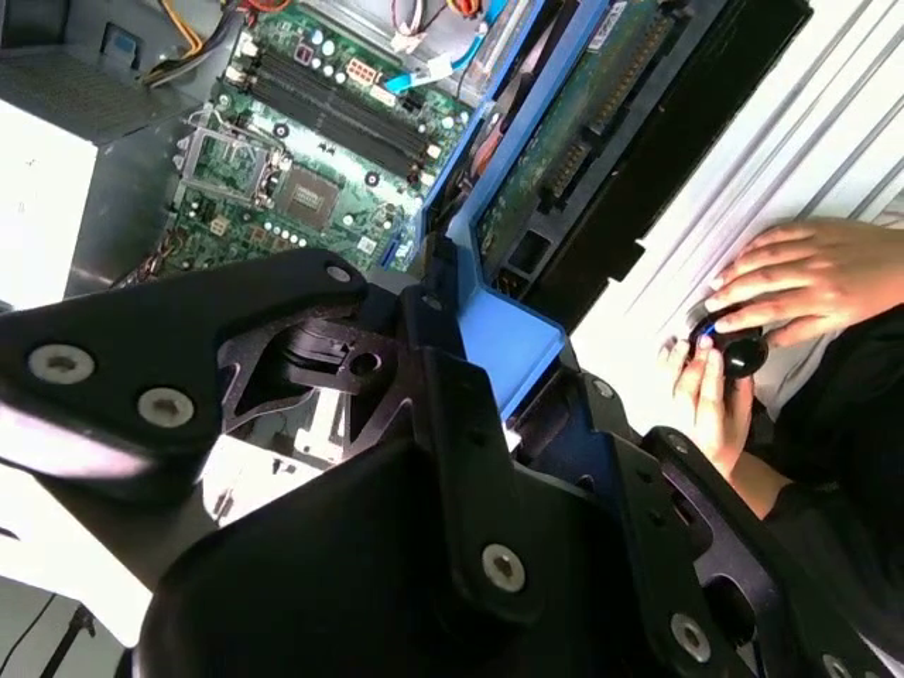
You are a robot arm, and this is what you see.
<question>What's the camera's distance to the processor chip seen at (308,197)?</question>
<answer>It's roughly 44cm from the lens.</answer>
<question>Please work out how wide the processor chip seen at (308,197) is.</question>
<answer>Just about 4cm.</answer>
